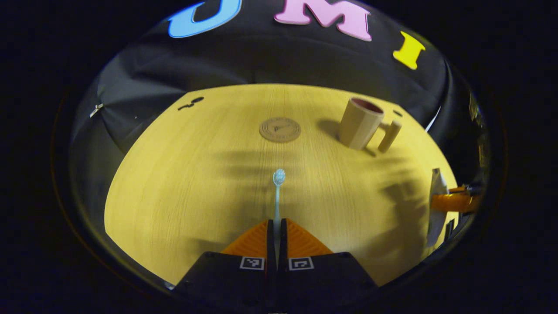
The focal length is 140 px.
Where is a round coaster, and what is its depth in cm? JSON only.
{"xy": [280, 129], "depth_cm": 30.2}
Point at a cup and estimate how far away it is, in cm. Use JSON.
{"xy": [359, 123], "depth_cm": 21.5}
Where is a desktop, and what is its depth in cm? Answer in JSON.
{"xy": [182, 175], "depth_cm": 21.4}
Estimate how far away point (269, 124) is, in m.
0.313
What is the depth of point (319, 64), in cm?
39.8
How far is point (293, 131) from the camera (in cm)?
29.8
